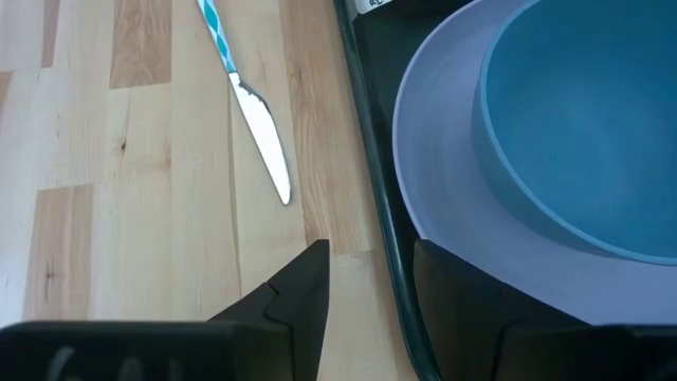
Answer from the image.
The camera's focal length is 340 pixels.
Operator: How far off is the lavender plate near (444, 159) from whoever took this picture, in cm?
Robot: The depth is 23.4 cm.
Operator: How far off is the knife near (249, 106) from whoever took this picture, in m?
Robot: Approximately 0.255 m.
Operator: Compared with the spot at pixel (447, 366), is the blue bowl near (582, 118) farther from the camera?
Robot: Yes
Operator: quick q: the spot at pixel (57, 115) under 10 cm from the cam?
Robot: No
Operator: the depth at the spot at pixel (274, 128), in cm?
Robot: Estimated at 25.0 cm.
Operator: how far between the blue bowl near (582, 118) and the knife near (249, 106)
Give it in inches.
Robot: About 9.3 in.
